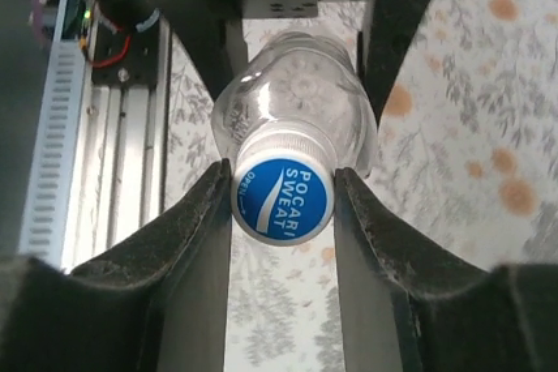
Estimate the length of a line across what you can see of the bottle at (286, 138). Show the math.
Real size ≈ 6.0 cm
Endpoints: (221, 154), (373, 118)
Apparent size = √((373 - 221)² + (154 - 118)²) = 156 px
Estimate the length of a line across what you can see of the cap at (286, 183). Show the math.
Real size ≈ 2.7 cm
Endpoints: (234, 181), (332, 186)
Apparent size = √((332 - 234)² + (186 - 181)²) = 98 px
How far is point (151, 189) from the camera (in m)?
0.522
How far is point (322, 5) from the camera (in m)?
0.649
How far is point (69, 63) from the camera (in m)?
0.577
